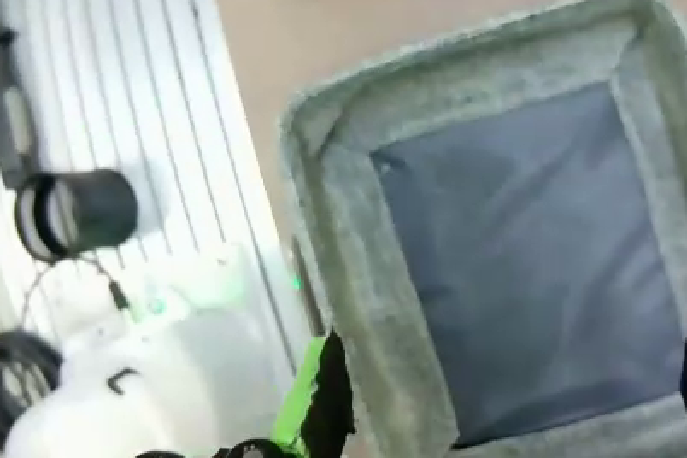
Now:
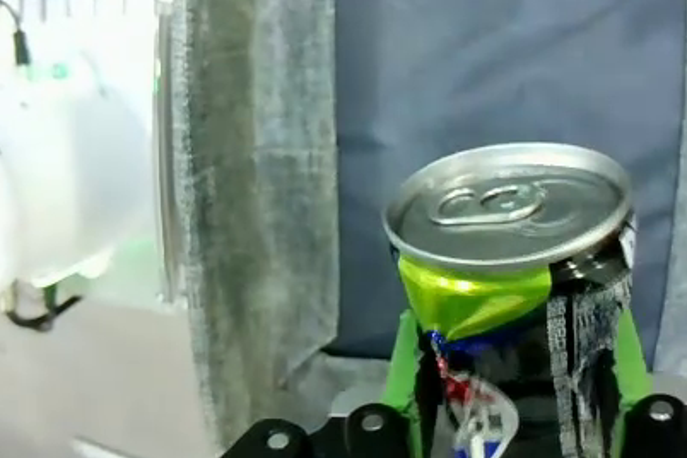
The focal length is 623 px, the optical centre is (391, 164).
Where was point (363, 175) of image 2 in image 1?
[444, 313]
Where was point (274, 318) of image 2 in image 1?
[410, 436]
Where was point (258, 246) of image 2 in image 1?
[386, 386]
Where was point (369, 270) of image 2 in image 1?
[471, 381]
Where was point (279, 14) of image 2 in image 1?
[350, 221]
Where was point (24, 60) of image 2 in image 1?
[124, 304]
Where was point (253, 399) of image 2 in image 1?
out of view
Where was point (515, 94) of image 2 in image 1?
[529, 225]
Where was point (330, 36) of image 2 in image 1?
[392, 226]
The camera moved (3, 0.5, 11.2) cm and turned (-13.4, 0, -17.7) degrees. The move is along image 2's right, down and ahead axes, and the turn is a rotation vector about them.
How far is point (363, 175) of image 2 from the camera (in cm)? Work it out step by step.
In image 1: (444, 313)
Lens distortion: small
Corrected for the turn = (444, 313) rotated by (13.4, 0, 17.7) degrees = (418, 175)
Disparity in x = 418 - 363 = 55 px
Pixels from centre = 418 - 391 = 27 px
Depth = (focal length · move right - pixels from centre · move ahead) / disparity = (623 · 3 - 27 · 11.2) / 55 = (1869 - 302.4) / 55 = 1566.6 / 55 = 28.5 cm
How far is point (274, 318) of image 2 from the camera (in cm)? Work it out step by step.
In image 1: (410, 436)
Lens distortion: too large to triangulate
Depth ≈ 29.2 cm
